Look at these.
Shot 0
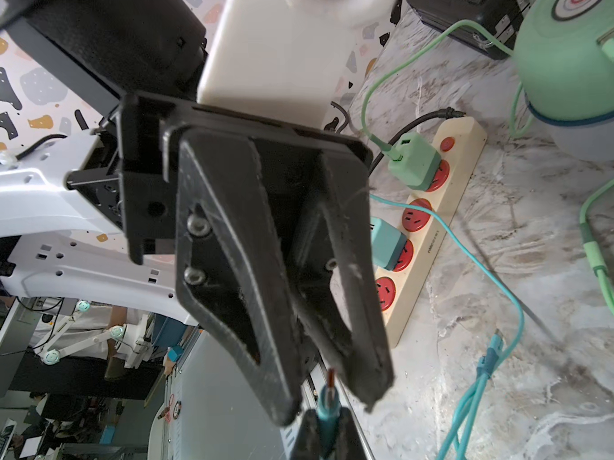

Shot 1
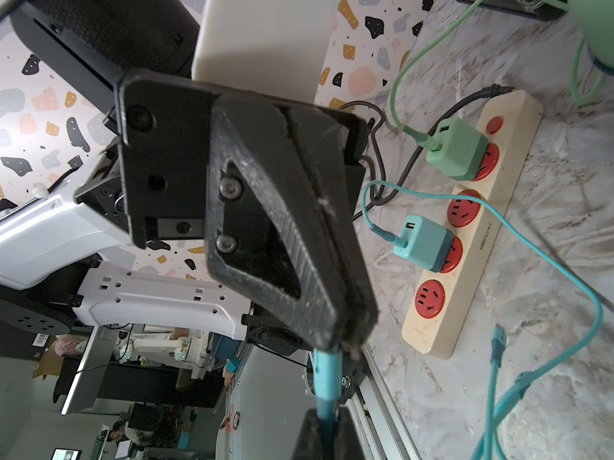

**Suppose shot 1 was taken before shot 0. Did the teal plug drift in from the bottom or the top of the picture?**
the bottom

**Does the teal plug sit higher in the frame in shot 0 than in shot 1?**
yes

